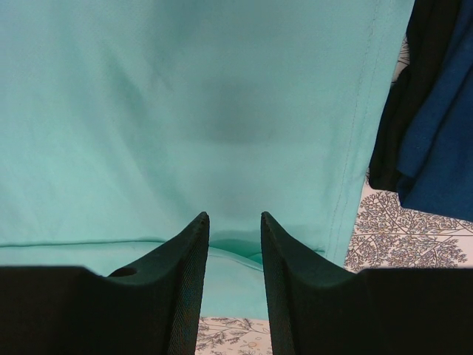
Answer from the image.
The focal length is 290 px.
Check whether the teal cloth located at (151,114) lies right of the TCP.
=> no
Give me the range from the camera to the teal cloth. [cm]
=> approximately 18.8 cm
